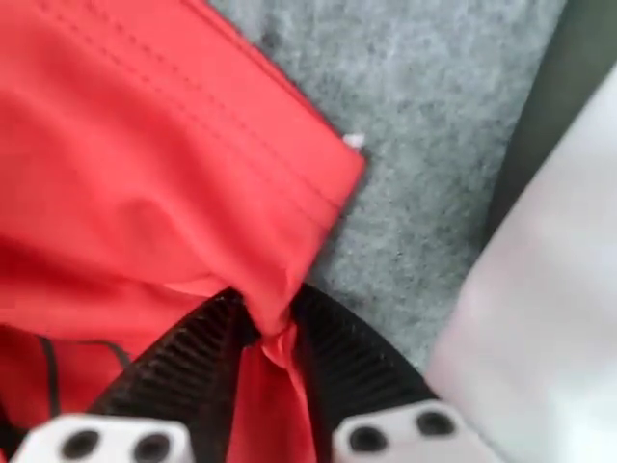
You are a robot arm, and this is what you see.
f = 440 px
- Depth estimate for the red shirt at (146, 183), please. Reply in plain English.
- Its depth is about 0.096 metres.
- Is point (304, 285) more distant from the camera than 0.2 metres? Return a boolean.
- false
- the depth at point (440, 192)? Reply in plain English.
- Around 0.097 metres.
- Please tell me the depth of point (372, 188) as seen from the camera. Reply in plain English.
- The depth is 0.098 metres.
